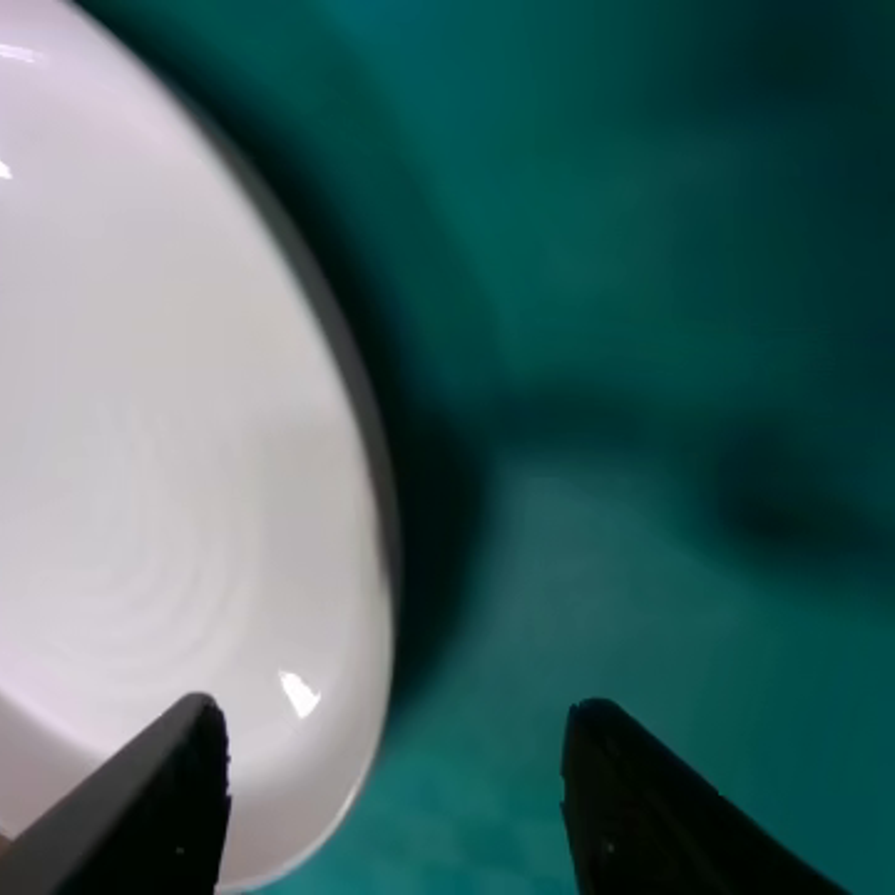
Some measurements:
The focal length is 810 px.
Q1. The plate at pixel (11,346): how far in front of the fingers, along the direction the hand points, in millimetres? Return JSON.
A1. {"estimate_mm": 80}

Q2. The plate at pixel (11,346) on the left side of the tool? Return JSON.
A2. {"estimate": true}

